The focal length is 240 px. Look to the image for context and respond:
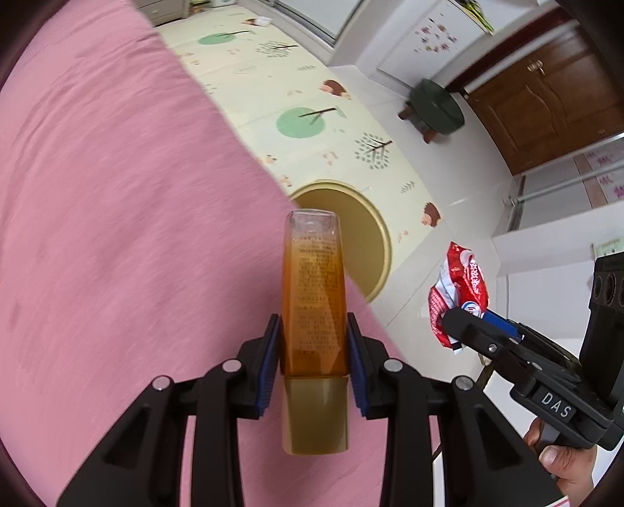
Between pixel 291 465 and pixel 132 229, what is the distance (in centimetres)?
23.0

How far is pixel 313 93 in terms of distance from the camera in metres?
0.849

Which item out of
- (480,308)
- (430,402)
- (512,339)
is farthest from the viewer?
(480,308)

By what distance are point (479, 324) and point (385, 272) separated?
41.0 centimetres

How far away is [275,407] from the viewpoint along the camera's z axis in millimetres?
155

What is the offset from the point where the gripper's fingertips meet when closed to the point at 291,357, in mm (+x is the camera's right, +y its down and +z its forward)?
(-9, 6, -34)

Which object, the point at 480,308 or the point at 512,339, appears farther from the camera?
the point at 480,308

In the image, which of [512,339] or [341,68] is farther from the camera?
[341,68]

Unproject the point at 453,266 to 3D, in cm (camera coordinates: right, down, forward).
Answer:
(9.8, 0.3, 14.7)

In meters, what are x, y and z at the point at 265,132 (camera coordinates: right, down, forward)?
(-0.168, -0.455, 0.743)

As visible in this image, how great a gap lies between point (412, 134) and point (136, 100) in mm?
1244

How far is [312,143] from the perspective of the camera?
806mm

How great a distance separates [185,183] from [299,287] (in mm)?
132

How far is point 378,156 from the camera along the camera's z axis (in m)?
0.911

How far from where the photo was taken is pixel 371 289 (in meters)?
0.510

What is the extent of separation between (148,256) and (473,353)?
4.600 feet

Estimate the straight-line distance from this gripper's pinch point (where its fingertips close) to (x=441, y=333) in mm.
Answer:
88

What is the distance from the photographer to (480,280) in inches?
5.46

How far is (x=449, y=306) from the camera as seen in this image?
0.473ft

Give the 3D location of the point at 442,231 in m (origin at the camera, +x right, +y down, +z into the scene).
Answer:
(0.602, -0.144, 1.001)

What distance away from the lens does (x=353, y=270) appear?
653 mm

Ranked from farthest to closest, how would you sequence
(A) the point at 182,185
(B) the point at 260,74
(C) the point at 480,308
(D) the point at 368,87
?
(D) the point at 368,87 → (B) the point at 260,74 → (A) the point at 182,185 → (C) the point at 480,308

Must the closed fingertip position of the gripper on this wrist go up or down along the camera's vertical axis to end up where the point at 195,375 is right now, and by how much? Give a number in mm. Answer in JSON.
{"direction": "down", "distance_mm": 46}

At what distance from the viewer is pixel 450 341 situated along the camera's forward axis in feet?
0.429

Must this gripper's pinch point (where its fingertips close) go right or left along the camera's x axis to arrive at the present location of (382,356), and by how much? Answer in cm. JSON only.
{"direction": "right", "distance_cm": 2.7}

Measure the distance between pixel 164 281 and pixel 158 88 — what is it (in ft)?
0.681
